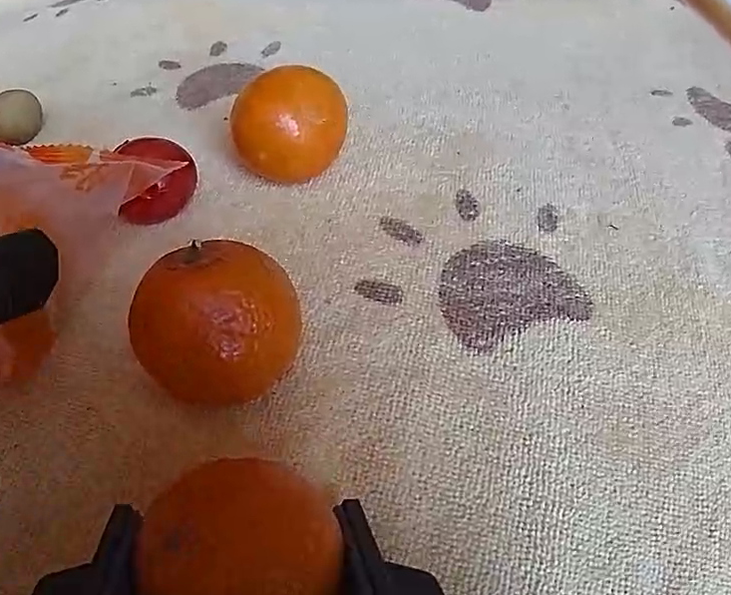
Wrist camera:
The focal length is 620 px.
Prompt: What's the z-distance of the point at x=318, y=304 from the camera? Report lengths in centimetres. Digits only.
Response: 16.7

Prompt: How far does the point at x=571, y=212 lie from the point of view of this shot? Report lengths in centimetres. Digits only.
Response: 19.5

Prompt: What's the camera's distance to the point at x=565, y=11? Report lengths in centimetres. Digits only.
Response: 30.4

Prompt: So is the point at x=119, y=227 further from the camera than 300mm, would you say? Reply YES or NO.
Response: NO

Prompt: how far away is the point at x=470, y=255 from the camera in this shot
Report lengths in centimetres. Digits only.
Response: 18.1

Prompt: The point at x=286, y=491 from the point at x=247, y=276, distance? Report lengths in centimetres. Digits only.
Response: 5.2

